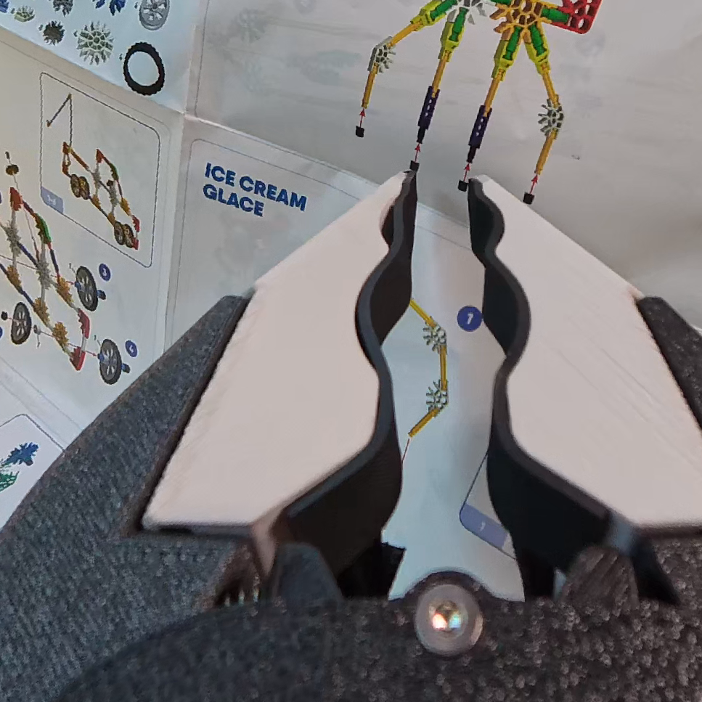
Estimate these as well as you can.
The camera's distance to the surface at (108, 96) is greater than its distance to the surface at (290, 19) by 5 cm.
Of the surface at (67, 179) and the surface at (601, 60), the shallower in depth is the surface at (601, 60).
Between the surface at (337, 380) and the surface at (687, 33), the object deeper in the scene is the surface at (687, 33).
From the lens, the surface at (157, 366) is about 9 cm away.
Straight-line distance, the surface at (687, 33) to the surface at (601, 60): 2 cm.
